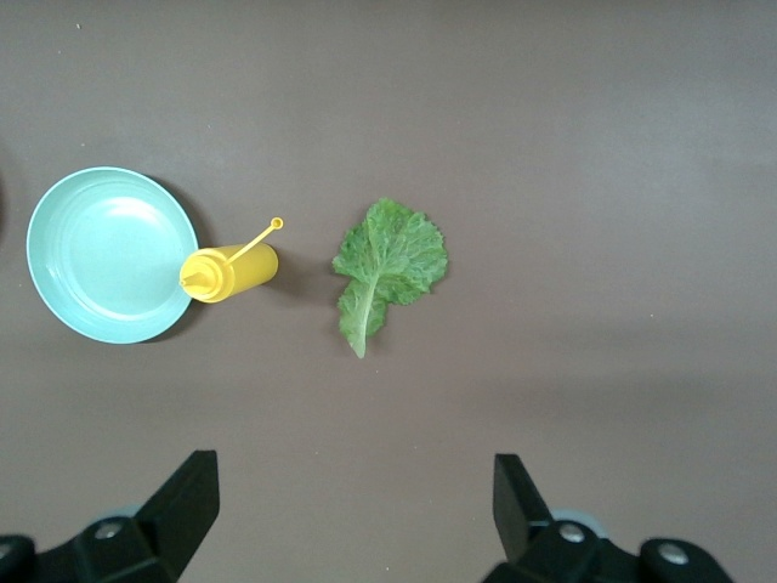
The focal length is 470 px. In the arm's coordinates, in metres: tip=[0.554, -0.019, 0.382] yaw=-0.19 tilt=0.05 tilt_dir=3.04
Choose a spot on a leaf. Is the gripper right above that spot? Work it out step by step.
Leaf: at (392, 255)
Where the gripper would land: (395, 305)
Offset right in the picture ≈ -0.002 m
Offset up in the picture ≈ 0.058 m
Picture right, in the arm's axes = (cos(yaw), sin(yaw)) = (cos(-0.19), sin(-0.19)) = (0.982, -0.189)
Picture up, in the arm's axes = (-sin(yaw), cos(yaw)) = (0.189, 0.982)
Move = offset right × picture right + offset up × picture up = -0.002 × (0.982, -0.189) + 0.058 × (0.189, 0.982) = (0.009, 0.057) m
Goal = tip + move = (0.554, -0.019) + (0.009, 0.057) = (0.563, 0.038) m
Length of the move = √(0.009² + 0.057²) = 0.058 m
Lined up (within 0.02 m)? 0.058 ≥ 0.02, so no
